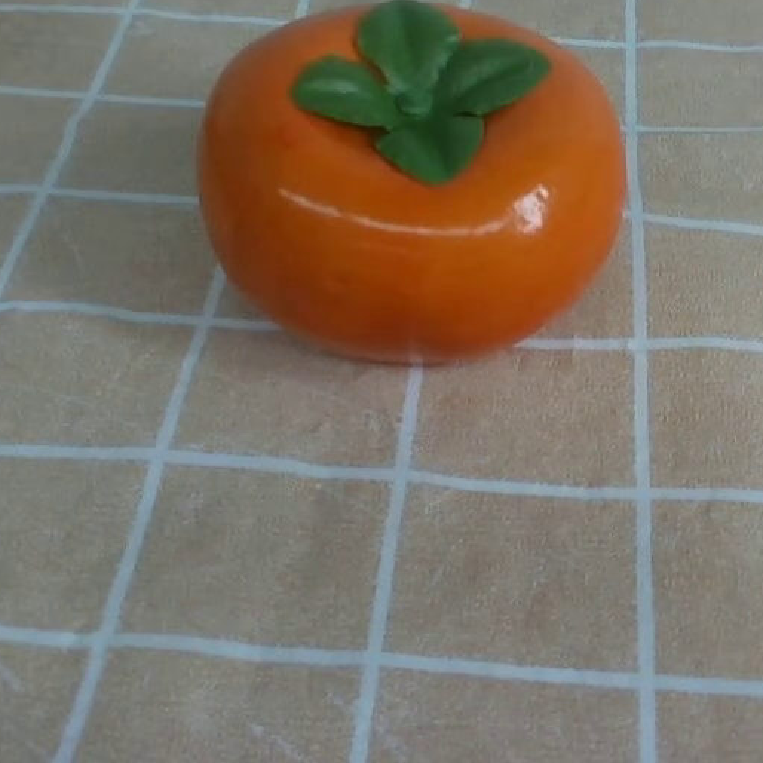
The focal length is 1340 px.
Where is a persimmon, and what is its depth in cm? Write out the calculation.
Pixel: (411, 144)
Edges: (198, 181), (625, 181)
Apparent size = 625 - 198 = 427 px
Real size ≈ 8.7 cm
Depth = focal length · real size / apparent size = 1340 · 8.7 / 427 = 27.3 cm
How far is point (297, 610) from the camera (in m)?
0.250
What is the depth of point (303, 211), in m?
0.257
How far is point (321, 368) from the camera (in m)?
0.293
